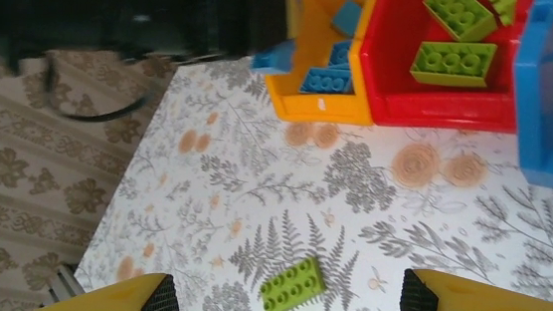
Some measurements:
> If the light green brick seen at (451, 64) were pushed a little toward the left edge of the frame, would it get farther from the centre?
no
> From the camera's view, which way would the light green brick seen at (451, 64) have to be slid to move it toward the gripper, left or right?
left
